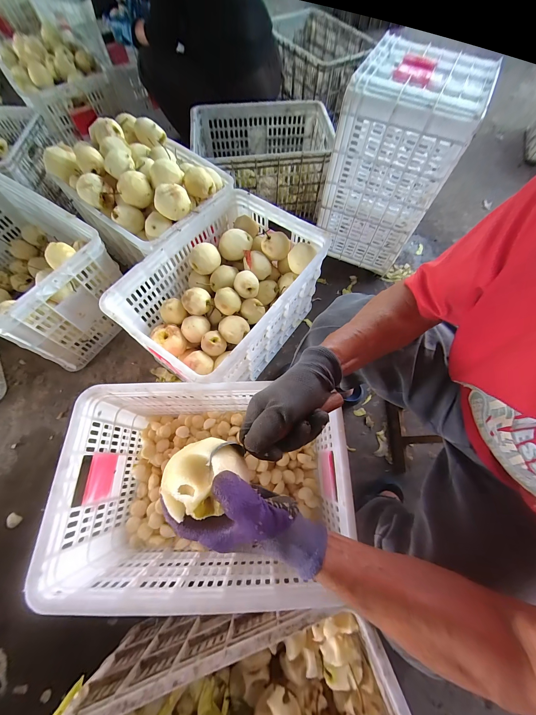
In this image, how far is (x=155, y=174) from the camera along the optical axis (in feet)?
2.234

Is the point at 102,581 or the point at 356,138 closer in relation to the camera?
the point at 102,581

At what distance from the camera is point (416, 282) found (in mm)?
330

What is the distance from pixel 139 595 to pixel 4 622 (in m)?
0.521

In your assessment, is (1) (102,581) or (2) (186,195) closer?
(1) (102,581)

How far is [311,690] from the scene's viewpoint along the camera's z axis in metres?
0.435

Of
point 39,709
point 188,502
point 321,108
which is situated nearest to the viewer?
point 188,502

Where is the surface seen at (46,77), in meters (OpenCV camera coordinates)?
(-0.909, -1.151, 1.050)

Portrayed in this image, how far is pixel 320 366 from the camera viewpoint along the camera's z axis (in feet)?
0.928

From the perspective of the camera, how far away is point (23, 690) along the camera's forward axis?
1.829 feet

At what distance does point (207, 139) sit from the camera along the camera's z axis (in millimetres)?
1083

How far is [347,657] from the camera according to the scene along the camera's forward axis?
1.335 feet

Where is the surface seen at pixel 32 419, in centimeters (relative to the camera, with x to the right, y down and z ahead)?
(-72.0, 19.1, 78.3)

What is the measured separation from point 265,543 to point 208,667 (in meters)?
0.321

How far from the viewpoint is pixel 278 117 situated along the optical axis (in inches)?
41.30

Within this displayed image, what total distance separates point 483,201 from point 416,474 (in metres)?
1.273

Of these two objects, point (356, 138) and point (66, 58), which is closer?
point (356, 138)

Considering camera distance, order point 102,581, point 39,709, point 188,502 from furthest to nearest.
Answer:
point 39,709 → point 102,581 → point 188,502

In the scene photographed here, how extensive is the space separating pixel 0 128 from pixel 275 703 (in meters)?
1.926

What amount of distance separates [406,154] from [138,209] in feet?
2.347

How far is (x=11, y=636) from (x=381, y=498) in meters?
0.921

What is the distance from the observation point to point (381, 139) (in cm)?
61.4

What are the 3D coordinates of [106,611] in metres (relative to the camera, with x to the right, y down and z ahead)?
(-0.244, 0.385, 0.388)
